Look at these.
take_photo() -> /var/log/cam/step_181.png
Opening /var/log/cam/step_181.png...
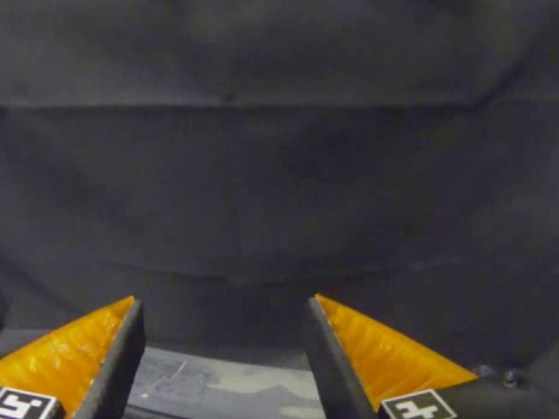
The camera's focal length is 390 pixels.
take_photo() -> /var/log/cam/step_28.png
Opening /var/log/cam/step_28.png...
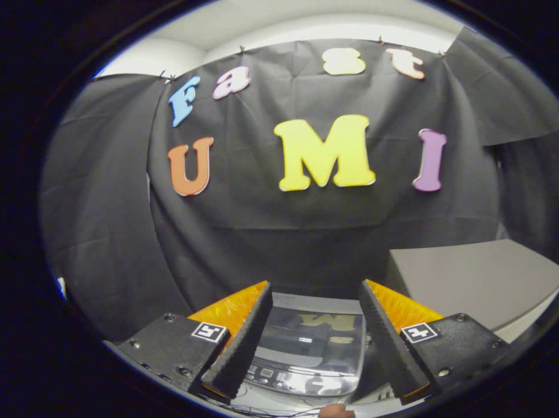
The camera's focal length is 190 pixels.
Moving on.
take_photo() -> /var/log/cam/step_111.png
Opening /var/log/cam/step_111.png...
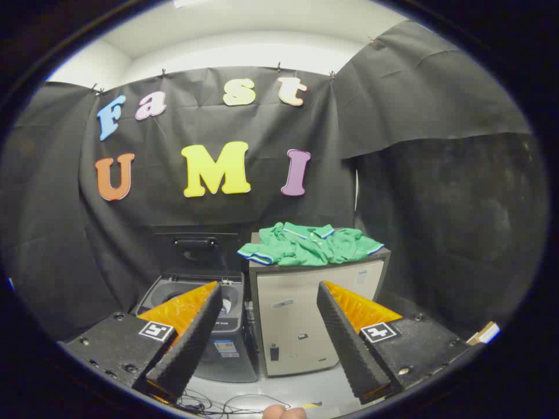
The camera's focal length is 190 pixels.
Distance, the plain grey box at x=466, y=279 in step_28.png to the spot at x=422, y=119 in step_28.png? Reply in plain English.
~70.6 cm
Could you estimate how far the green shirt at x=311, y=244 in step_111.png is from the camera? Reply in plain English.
Looks like 53.3 cm.
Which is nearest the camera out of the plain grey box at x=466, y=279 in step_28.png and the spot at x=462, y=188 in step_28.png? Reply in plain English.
The plain grey box at x=466, y=279 in step_28.png is in front.
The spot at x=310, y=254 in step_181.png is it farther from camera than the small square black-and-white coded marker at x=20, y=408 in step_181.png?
yes
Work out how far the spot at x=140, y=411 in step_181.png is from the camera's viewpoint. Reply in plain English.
Depth: 24.7 cm.
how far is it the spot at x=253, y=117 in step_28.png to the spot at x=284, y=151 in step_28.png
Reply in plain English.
My estimate is 24.3 cm.
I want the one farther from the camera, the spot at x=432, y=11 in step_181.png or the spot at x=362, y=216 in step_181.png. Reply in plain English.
I'd go with the spot at x=362, y=216 in step_181.png.
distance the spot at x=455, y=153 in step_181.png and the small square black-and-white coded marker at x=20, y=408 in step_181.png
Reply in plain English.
Just about 52.8 cm.
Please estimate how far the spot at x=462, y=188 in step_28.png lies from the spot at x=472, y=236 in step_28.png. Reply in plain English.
About 26.9 cm, straight-line.
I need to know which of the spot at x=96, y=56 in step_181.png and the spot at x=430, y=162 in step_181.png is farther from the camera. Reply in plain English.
The spot at x=430, y=162 in step_181.png is deeper.
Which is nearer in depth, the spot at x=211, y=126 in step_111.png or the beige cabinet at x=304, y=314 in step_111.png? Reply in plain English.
It looks like the beige cabinet at x=304, y=314 in step_111.png is nearer.
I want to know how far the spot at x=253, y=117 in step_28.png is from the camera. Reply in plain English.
Close to 72.4 cm.
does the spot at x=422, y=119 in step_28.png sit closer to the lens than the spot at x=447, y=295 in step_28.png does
no
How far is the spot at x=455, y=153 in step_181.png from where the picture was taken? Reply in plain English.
47.9 cm or so.
